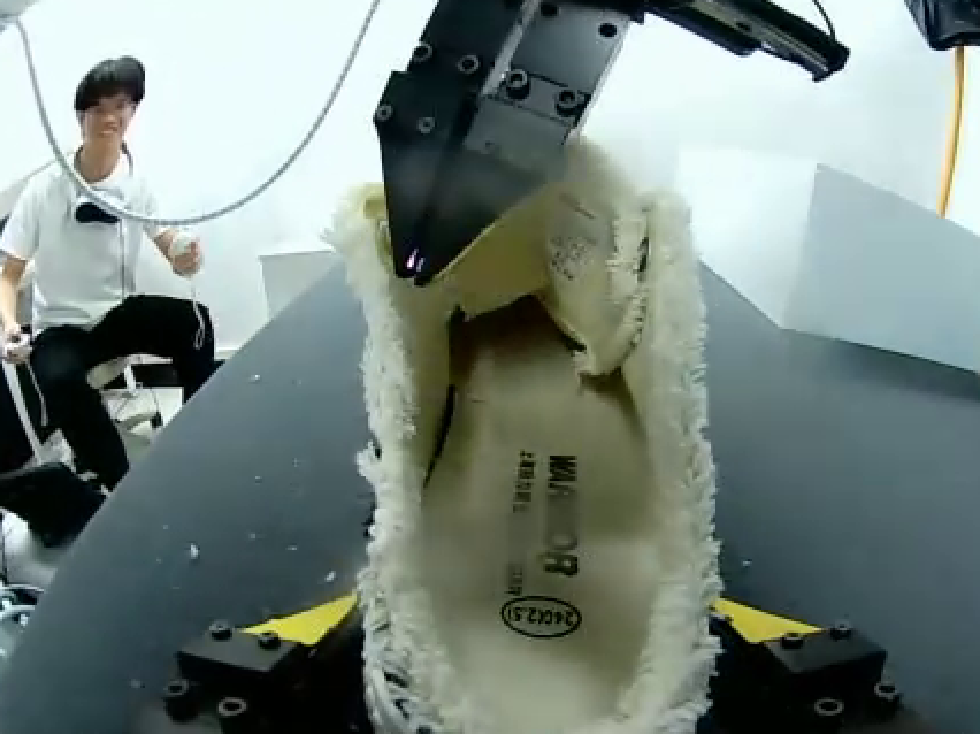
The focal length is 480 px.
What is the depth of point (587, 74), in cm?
8.5
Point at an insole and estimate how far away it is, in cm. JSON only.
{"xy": [539, 537], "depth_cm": 12.4}
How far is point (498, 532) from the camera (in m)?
0.125
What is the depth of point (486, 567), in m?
0.114
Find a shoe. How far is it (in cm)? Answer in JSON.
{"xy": [539, 583], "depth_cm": 11.0}
